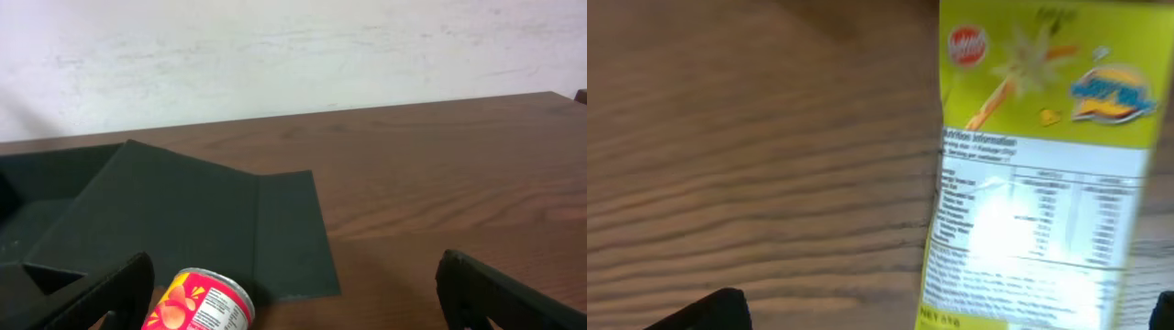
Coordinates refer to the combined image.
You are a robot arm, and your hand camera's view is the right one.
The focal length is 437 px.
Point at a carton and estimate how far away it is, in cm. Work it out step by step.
Pixel: (1042, 185)
Edge pixels: (938, 183), (1138, 199)
Size in pixels = sqrt((1138 - 938)^2 + (199 - 183)^2) = 201 px
True size: about 7.1 cm
Distance from the camera = focal length * true size / size in pixels = 437 * 7.1 / 201 = 15.4 cm
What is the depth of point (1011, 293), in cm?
16.5
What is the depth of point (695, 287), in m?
0.232
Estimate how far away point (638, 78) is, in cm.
20.5
